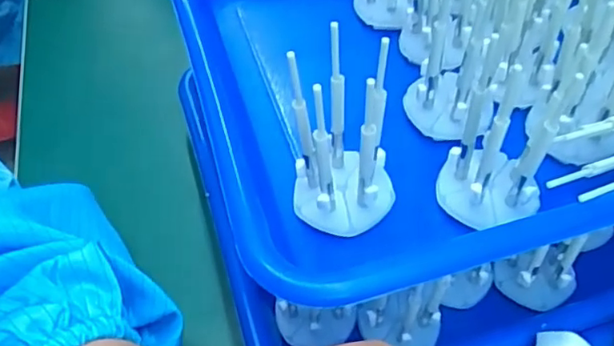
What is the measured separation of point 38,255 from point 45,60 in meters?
0.413

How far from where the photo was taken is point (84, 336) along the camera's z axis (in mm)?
209

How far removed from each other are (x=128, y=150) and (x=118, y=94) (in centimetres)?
7.9

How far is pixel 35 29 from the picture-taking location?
0.545m

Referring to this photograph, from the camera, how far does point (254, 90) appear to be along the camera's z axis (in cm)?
28.3

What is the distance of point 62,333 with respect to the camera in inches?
8.16

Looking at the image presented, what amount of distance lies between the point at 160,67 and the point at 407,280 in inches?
18.42

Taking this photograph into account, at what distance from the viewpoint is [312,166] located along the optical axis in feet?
0.730

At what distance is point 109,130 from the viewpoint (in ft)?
2.151

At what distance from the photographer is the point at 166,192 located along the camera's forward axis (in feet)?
2.349

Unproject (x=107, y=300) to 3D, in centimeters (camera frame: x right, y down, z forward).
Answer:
(-7.7, 4.9, 22.6)

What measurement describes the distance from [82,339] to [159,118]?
1.521ft

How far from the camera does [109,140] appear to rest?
66.4 centimetres

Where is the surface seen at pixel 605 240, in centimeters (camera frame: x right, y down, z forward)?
(15.7, 3.6, 30.7)

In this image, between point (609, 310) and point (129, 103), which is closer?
point (609, 310)

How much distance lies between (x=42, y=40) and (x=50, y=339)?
0.432 meters

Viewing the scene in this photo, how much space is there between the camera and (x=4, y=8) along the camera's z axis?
3.655ft

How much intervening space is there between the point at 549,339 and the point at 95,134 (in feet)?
1.803

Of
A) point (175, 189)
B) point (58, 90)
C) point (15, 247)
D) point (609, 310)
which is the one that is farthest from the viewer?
point (175, 189)

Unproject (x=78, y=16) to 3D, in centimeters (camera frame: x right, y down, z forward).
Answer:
(-21.1, -14.4, 54.0)

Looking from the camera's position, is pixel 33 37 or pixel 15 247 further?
pixel 33 37

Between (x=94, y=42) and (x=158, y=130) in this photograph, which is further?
(x=158, y=130)

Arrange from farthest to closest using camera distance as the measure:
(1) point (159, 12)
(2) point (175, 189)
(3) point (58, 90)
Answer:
(2) point (175, 189)
(3) point (58, 90)
(1) point (159, 12)
